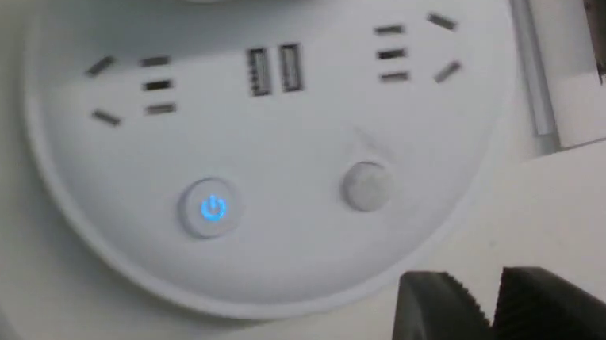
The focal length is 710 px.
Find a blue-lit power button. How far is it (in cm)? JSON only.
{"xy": [209, 201], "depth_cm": 19.0}
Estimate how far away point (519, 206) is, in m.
0.224
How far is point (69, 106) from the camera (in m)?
0.187
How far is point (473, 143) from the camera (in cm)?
20.1
